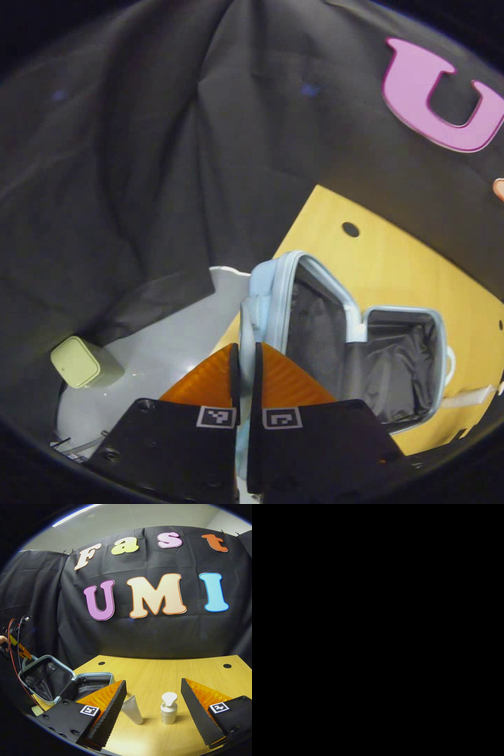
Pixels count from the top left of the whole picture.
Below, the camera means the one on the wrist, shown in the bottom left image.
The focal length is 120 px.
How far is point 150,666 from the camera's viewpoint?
2.064 ft

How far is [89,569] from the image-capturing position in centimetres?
75.3

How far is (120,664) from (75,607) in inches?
24.78

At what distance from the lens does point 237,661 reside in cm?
38.8

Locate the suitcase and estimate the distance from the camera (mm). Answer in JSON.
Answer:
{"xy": [82, 681], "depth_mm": 507}

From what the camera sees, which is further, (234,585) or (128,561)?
(128,561)

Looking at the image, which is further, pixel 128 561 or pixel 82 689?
pixel 128 561

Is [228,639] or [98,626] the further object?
[98,626]

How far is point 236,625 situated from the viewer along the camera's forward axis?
44.4 centimetres

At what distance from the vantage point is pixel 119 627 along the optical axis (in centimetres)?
76.0

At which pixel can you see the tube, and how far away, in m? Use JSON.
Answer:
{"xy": [132, 712], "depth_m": 0.217}

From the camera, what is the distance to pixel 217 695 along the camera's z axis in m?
0.065

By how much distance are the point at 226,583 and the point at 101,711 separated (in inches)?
33.03

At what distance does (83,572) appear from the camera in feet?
2.549

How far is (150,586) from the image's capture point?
63.4 centimetres

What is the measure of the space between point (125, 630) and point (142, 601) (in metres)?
0.246

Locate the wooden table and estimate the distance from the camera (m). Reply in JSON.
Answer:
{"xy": [152, 672], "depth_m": 0.565}

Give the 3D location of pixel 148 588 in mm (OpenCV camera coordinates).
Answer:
(128, -294, 641)

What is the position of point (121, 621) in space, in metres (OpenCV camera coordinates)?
(-0.033, -0.059, 0.747)

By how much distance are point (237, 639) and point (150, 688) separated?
66.4 centimetres

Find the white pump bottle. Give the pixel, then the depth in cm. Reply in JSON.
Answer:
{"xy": [169, 713], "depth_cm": 18.5}
